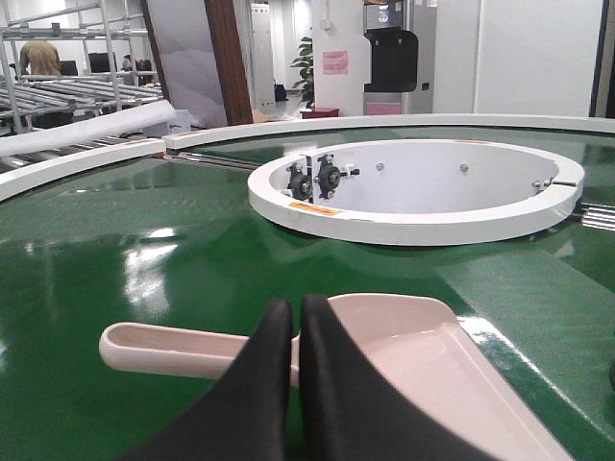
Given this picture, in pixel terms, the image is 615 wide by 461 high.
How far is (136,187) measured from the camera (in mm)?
1005

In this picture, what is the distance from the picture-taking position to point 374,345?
0.43 meters

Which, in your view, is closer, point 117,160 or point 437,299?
point 437,299

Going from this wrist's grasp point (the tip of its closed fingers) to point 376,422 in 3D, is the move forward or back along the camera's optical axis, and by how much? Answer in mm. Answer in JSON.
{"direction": "back", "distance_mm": 53}

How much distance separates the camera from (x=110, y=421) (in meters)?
0.36

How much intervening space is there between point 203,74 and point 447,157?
1.28 m

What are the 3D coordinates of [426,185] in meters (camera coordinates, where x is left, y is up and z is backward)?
(-0.319, 0.060, -1.147)

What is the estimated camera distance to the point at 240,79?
200.9cm

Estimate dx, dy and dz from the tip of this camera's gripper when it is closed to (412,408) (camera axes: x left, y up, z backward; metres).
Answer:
(-0.017, 0.001, 0.050)

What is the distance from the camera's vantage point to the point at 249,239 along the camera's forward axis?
696 mm

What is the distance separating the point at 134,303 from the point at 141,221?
0.29m

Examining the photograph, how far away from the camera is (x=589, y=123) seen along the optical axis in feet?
4.58

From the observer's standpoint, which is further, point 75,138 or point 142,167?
point 75,138

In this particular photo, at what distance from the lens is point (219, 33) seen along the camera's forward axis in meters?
1.91

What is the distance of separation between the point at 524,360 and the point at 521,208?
0.986ft

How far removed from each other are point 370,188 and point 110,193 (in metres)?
0.59

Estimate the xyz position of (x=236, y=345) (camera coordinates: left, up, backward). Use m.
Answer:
(0.039, -0.091, -0.322)

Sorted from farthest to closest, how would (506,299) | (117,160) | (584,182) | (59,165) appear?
(117,160), (59,165), (584,182), (506,299)

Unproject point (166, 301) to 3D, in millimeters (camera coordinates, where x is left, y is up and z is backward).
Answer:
(141, -101, -528)

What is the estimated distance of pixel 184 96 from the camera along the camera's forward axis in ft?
7.22

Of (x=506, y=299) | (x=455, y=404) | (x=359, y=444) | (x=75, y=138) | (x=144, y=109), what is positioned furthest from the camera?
(x=144, y=109)

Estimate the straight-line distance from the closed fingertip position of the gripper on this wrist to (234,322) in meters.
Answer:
0.38

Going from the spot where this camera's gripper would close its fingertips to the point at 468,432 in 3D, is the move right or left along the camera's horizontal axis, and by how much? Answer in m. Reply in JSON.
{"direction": "right", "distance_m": 0.122}

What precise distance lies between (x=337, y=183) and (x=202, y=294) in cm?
62.9

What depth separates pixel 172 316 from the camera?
0.50 metres

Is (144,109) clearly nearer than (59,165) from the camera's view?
No

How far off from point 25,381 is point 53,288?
0.18 meters
